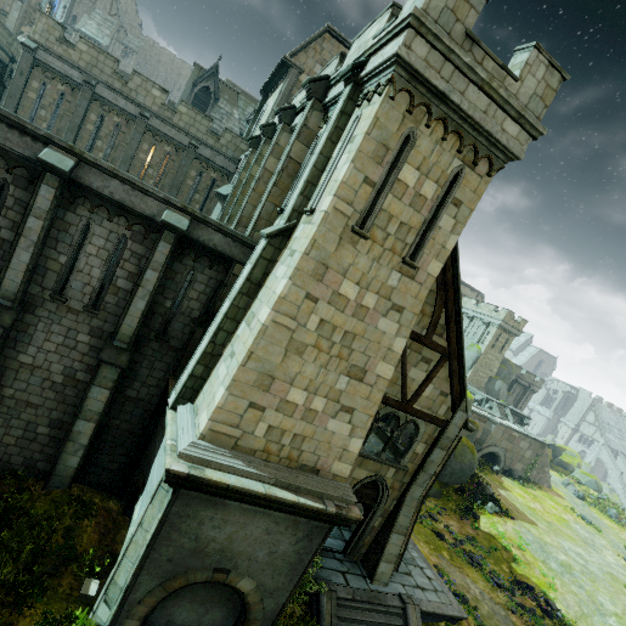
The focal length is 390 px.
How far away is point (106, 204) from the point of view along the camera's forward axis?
36.4 ft

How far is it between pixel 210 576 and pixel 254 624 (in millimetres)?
2290

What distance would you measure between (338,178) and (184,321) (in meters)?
6.91

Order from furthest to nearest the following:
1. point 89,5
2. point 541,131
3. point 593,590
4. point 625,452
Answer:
1. point 625,452
2. point 89,5
3. point 593,590
4. point 541,131

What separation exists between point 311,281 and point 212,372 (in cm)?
379

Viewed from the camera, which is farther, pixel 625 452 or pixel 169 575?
pixel 625 452

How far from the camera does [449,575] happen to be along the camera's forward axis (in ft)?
64.6

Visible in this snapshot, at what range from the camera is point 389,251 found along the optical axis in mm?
9666

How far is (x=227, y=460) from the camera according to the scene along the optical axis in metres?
8.87

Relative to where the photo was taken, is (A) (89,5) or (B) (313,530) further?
(A) (89,5)

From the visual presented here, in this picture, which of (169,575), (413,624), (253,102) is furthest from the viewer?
(253,102)

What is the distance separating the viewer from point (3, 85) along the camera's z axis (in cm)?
2921

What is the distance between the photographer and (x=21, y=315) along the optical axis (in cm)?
1099

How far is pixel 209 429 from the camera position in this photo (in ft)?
28.9

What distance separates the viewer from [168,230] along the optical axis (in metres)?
11.3

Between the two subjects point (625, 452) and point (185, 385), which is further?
point (625, 452)

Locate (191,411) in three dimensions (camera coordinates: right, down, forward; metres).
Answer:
(-3.21, 2.61, 9.91)

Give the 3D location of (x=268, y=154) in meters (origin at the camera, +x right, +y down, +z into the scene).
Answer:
(-1.82, -6.19, 15.62)

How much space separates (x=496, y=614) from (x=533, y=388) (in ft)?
155

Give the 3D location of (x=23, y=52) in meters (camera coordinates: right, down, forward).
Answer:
(-16.03, -14.32, 21.32)

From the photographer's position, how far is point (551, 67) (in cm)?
960

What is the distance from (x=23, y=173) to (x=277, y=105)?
1677 centimetres

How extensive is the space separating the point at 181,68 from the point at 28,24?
126ft
